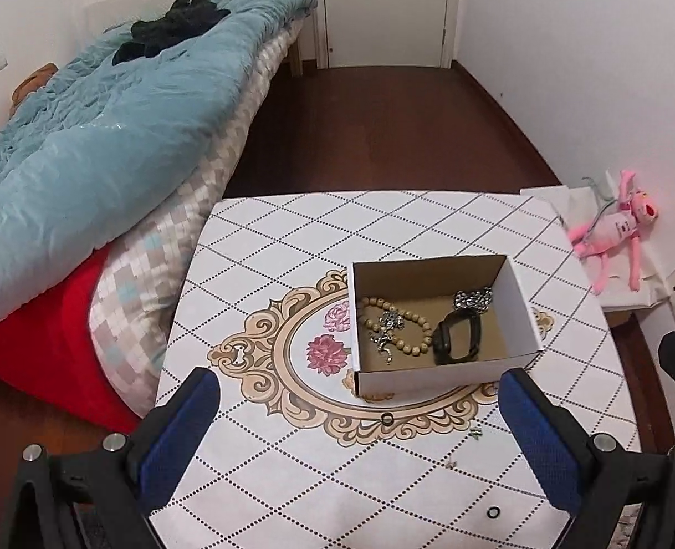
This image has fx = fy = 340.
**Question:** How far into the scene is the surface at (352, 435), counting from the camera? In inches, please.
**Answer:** 12.2 in

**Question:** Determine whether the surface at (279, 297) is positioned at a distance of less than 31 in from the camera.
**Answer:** Yes

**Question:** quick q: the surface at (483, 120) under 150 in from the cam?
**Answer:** Yes

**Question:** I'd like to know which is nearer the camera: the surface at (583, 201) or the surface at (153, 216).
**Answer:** The surface at (153, 216)

